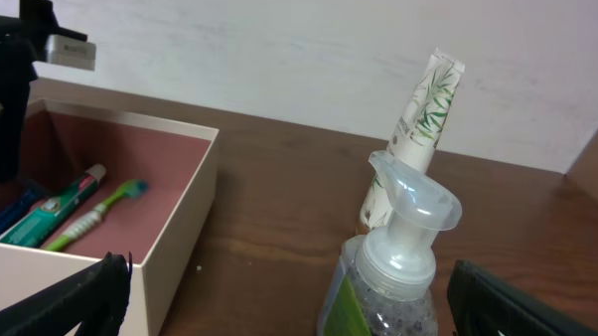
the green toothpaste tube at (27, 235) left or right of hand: Left.
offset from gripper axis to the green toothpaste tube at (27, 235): Left: 227 millimeters, down: 98 millimeters.
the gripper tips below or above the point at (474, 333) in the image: Above.
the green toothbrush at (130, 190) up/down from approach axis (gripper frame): Down: 105 millimeters.
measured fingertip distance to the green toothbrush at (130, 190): 323 millimeters.
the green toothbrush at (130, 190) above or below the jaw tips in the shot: Above.
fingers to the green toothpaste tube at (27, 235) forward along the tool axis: 153 millimeters.
